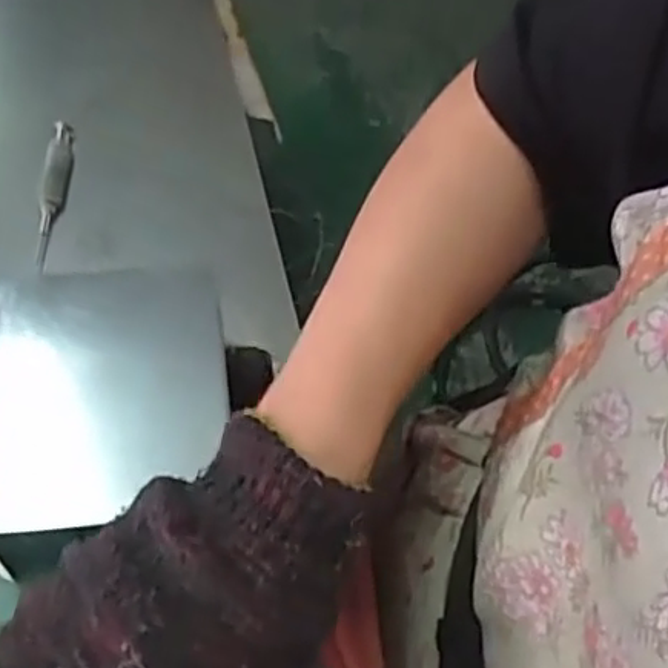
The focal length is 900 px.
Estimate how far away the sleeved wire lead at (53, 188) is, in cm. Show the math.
Endpoints: (67, 123), (39, 273)
Physical size ≈ 9.4 cm
Size in the image = √((67 - 39)² + (273 - 123)²) = 153 px
Depth = focal length · physical size / size in the image = 900 · 9.4 / 153 = 55.3 cm
